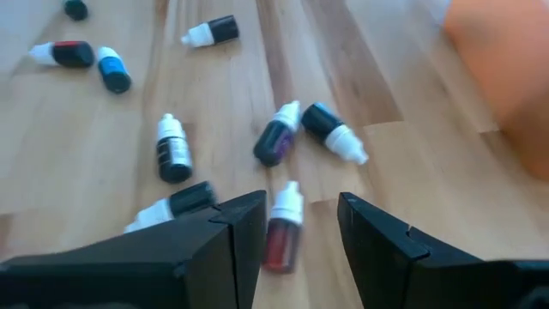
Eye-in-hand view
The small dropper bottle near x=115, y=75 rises 18 millimetres from the table.
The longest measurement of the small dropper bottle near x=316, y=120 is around 50 millimetres.
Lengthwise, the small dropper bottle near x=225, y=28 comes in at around 50 millimetres.
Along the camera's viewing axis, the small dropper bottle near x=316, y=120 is 177 millimetres out.
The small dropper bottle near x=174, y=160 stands 17 millimetres high.
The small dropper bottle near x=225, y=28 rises 17 millimetres from the table.
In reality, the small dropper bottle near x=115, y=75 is 18 millimetres wide.
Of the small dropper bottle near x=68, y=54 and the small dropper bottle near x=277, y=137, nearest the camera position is the small dropper bottle near x=277, y=137.
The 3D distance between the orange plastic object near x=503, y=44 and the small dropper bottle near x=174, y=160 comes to 216 millimetres.
